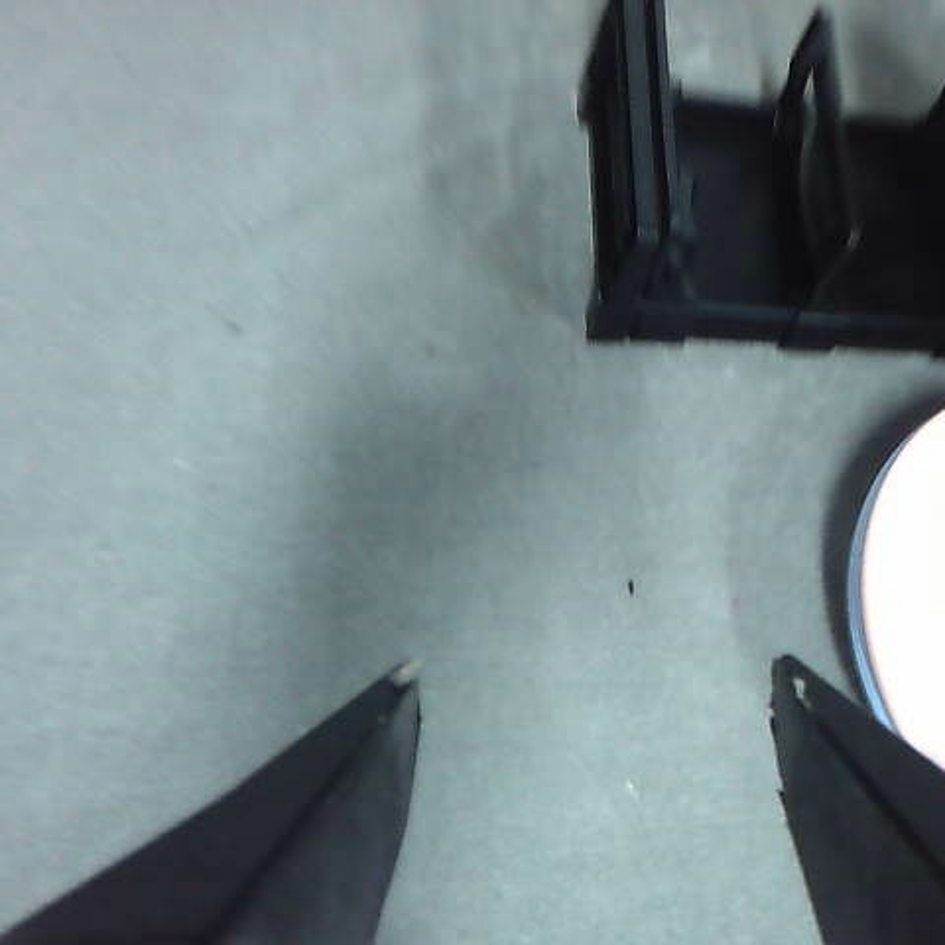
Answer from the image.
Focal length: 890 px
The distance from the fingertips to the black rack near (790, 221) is 0.320 m.
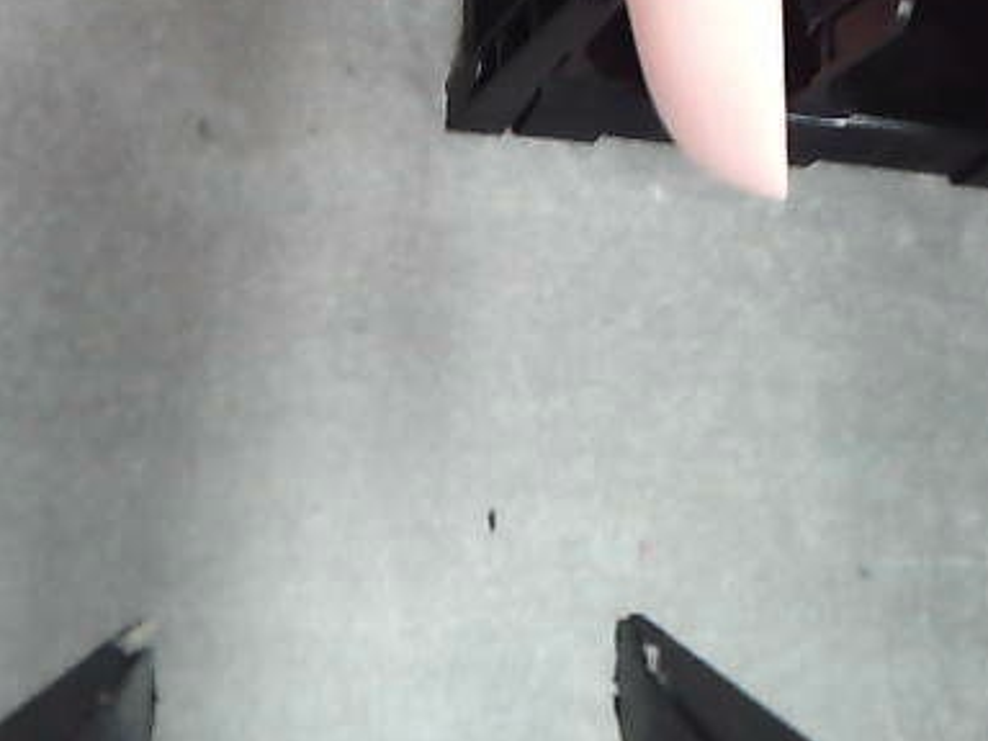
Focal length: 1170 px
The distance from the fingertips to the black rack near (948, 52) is 0.295 m.
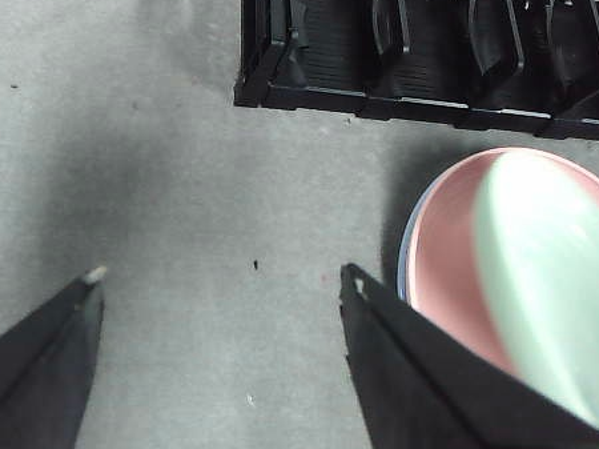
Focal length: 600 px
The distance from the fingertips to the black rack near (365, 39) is 0.330 m.
